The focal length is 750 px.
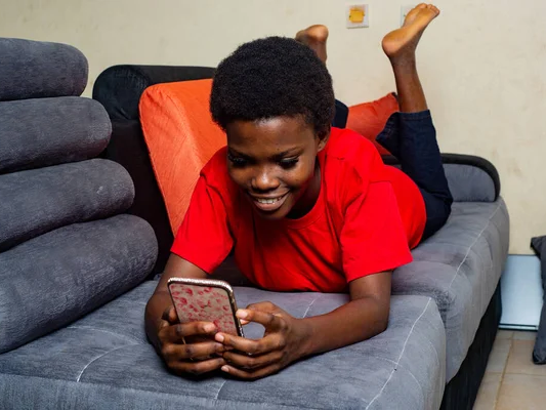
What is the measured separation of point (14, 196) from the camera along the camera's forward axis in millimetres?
1361

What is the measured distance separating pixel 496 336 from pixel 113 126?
4.87 ft

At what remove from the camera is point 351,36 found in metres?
2.82

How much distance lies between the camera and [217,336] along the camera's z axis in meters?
1.09

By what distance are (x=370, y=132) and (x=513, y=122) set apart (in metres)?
0.53

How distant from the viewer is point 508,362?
231cm

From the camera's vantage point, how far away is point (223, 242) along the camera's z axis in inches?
58.3

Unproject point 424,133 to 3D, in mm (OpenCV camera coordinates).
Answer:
(433, -203, 2146)

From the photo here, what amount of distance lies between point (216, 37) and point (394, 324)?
6.21 feet

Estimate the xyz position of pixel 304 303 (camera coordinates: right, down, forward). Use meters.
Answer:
(0.06, 0.20, 1.51)

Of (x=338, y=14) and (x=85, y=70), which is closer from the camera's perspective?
(x=85, y=70)

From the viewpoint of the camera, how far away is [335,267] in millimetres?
1536

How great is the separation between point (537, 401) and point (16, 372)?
141 cm

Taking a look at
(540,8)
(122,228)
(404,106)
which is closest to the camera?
(122,228)

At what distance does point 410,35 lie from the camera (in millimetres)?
2161

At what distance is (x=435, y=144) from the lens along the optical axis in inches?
85.3

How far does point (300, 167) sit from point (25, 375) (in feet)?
1.85

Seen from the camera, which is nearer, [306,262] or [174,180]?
[306,262]

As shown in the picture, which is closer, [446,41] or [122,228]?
[122,228]

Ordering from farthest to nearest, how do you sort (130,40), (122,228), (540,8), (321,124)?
(130,40) → (540,8) → (122,228) → (321,124)

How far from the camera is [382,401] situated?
1053mm

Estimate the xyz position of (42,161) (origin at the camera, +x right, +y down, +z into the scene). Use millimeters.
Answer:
(-465, -88, 1508)

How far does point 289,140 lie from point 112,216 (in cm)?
61
